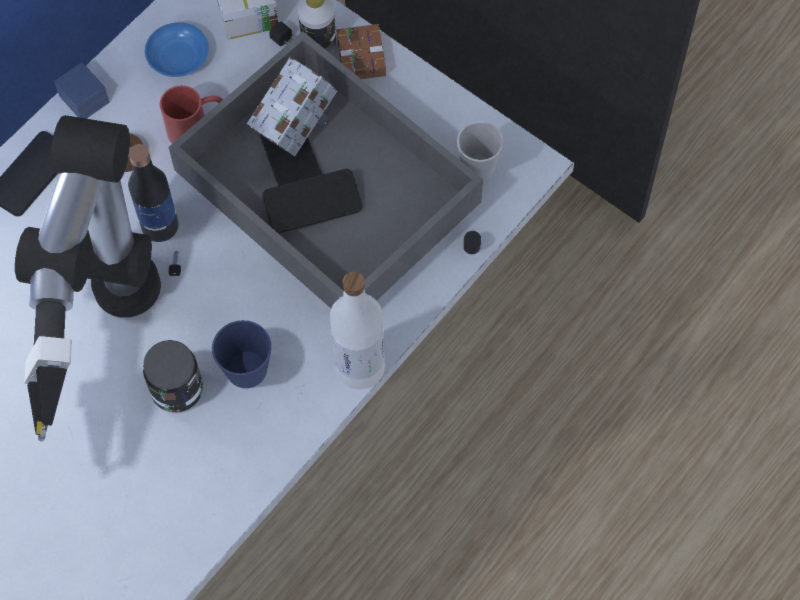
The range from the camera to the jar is 2.54 metres.
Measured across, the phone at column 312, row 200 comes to 0.07 metres.
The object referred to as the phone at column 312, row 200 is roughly 0.15 metres long.
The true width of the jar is 0.08 metres.
